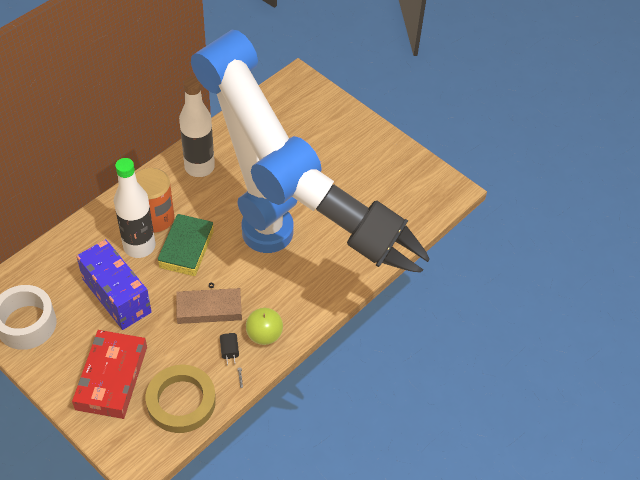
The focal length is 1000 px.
> Depth reading at the sponge at [186, 245] in meters? Digits only.
1.84
> please estimate depth for the box at [114, 284]
Answer in meters. Digits only.
1.73
> 4 m — is the can at [157, 197] closer than that to the camera? True or false?
true
> Is the bottle at [196, 131] nearer to the camera than point [605, 365], or the other way round?
bottle at [196, 131]
> Is point [32, 334] nearer to the camera than point [625, 55], or the other way round?
point [32, 334]
> Verify: point [331, 1] has smaller depth from the camera than point [208, 50]. True or false?
false
> How far is the can at [157, 197] to point [351, 63] in meters? Digits only.
1.69
> Measure point [331, 1] to point [32, 334], straight line. Answer in meters. Digits only.
2.16
